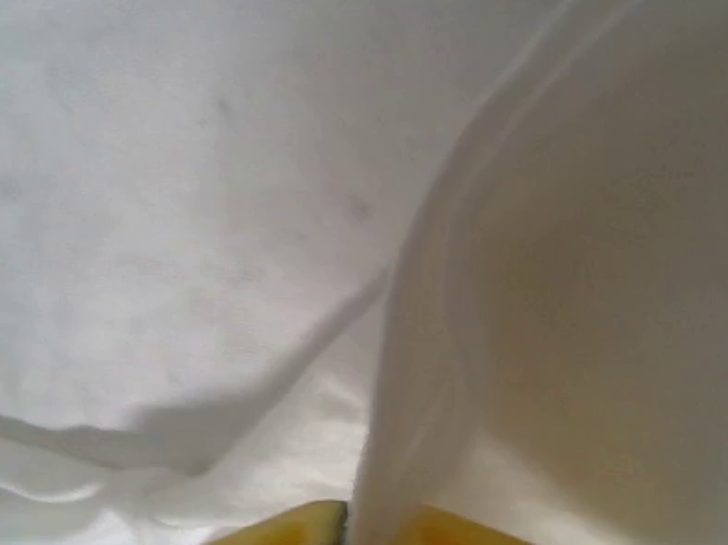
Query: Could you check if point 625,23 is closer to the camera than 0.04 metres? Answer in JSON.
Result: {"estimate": false}
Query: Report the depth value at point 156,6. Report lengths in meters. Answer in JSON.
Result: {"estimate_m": 0.101}
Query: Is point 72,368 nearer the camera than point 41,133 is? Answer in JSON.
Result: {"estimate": false}
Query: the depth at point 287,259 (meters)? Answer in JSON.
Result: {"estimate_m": 0.114}
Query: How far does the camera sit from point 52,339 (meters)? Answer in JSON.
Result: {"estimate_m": 0.165}
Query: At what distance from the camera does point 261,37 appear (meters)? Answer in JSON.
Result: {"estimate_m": 0.095}
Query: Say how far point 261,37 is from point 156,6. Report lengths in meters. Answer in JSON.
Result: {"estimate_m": 0.018}
